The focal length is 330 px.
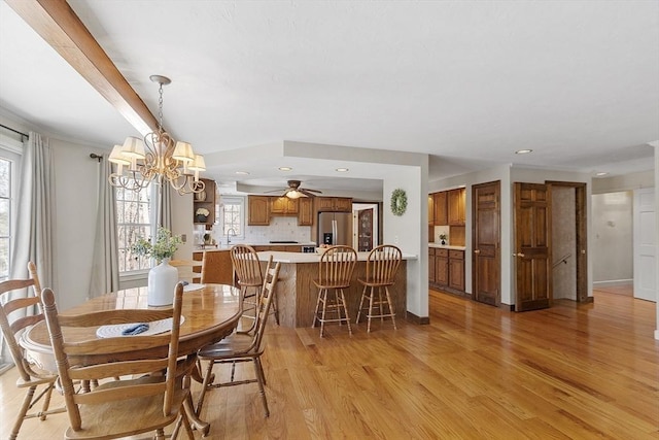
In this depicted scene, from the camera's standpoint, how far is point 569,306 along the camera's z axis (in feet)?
17.6

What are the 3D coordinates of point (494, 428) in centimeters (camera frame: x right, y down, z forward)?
(104, 131, 209)

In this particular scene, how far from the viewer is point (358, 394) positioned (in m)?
2.50

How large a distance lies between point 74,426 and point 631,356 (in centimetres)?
446

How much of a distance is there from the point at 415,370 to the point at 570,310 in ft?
12.0

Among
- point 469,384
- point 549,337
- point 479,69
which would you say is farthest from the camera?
point 549,337

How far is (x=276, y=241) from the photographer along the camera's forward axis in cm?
795

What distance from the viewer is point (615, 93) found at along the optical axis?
7.93ft

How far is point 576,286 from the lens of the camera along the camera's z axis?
18.9 ft

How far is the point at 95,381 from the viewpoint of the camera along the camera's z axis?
2264mm

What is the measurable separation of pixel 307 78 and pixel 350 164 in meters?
2.01

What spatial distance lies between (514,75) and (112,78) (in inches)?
99.2

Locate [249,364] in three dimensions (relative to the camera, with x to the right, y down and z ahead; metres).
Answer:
(-0.74, 1.33, 3.05)

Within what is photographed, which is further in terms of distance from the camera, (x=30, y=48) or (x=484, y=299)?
(x=484, y=299)

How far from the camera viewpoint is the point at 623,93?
2.42 m

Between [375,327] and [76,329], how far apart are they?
3.23 m

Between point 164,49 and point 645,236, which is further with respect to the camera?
point 645,236

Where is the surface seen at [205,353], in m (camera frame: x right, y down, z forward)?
(-0.81, 0.87, 2.15)

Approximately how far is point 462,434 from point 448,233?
5.48m

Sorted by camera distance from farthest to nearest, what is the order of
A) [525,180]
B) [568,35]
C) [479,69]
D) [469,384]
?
[525,180] → [469,384] → [479,69] → [568,35]

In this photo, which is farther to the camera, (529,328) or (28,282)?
(529,328)

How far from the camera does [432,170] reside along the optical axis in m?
5.62

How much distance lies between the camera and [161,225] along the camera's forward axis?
4645mm
